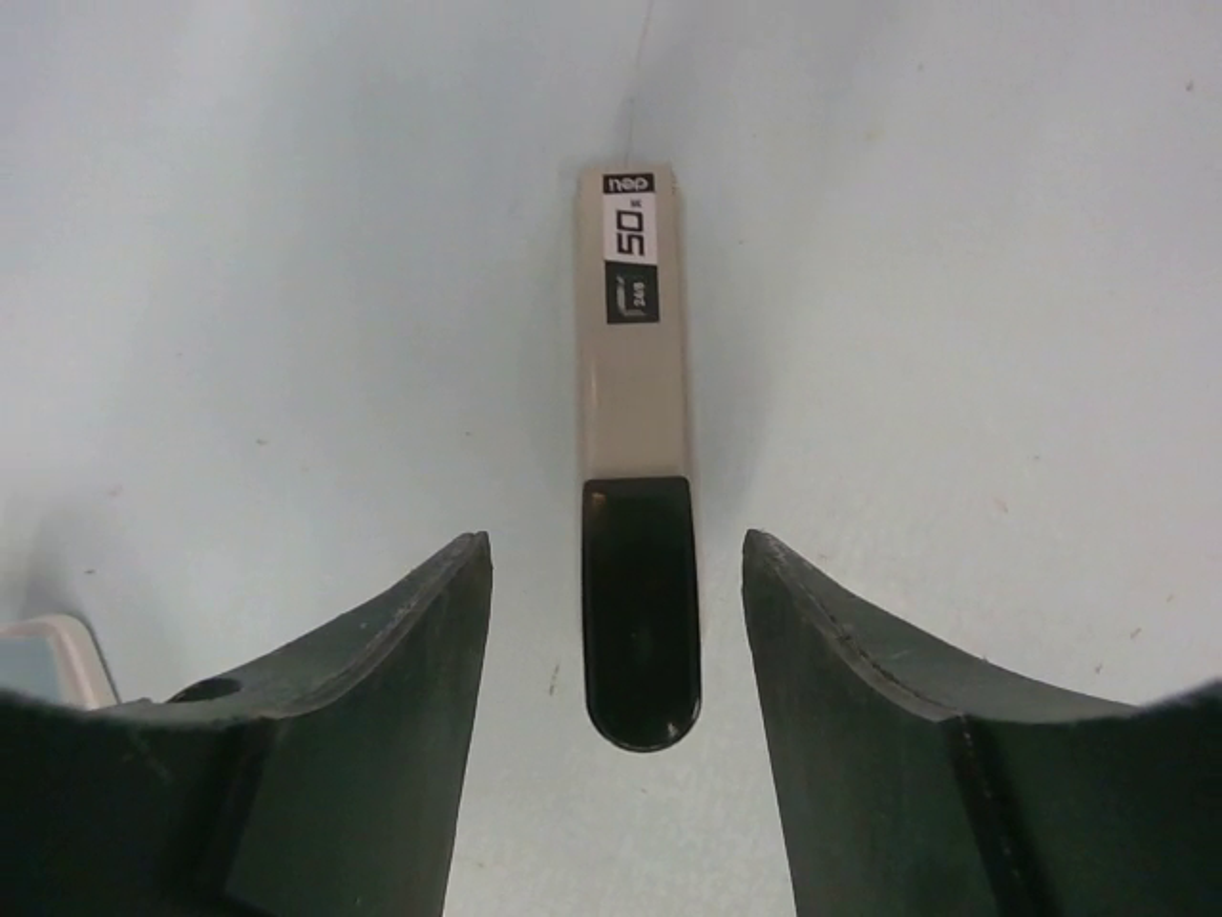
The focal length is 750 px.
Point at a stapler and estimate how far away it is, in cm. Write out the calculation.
Position in the image: (640, 344)
Edge pixels: (620, 169), (646, 749)
Apparent size = sqrt((646 - 620)^2 + (749 - 169)^2) = 581 px
Real size: about 14.2 cm
Distance = focal length * real size / apparent size = 750 * 14.2 / 581 = 18.3 cm
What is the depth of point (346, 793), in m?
0.073
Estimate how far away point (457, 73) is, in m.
0.216
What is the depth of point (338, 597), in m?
0.229
